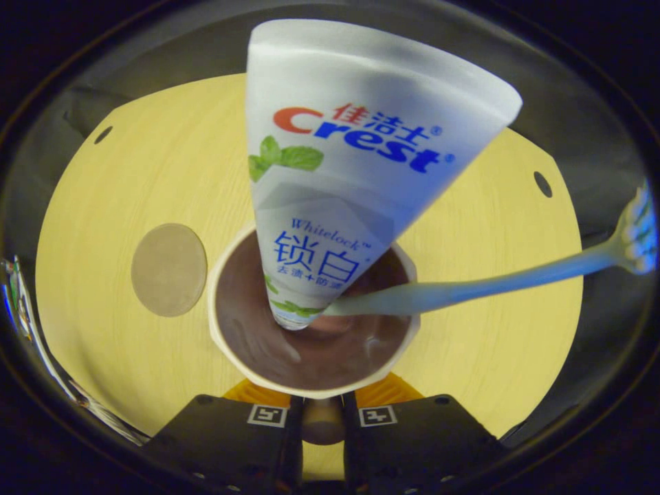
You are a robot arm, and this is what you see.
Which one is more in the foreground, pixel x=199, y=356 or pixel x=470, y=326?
pixel x=199, y=356
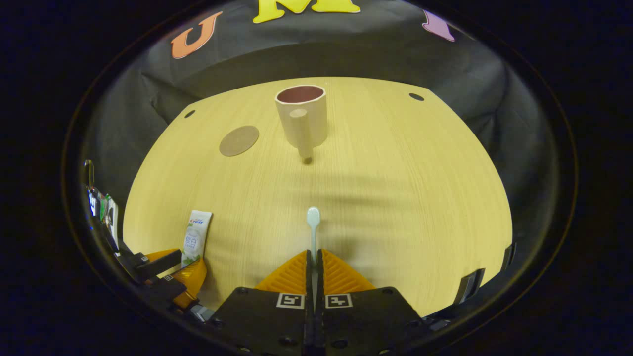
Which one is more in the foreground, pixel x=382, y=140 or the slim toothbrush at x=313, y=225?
slim toothbrush at x=313, y=225
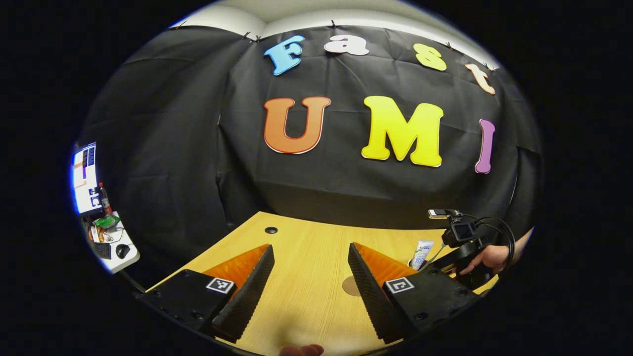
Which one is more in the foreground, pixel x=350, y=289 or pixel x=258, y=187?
pixel x=350, y=289
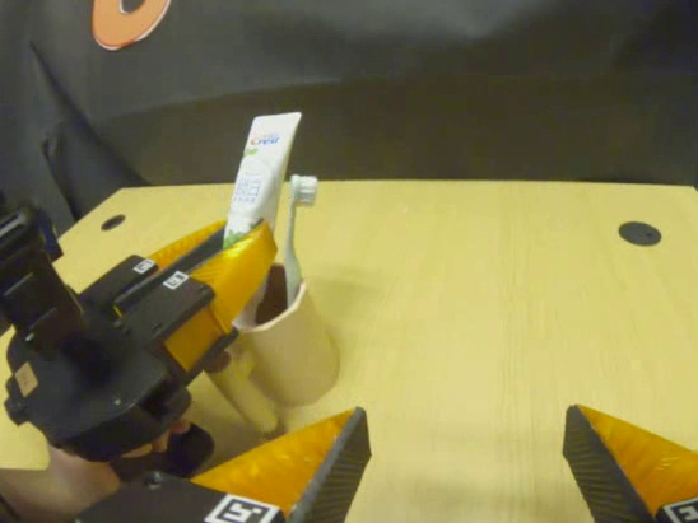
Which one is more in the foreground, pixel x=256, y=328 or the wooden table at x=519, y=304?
pixel x=256, y=328
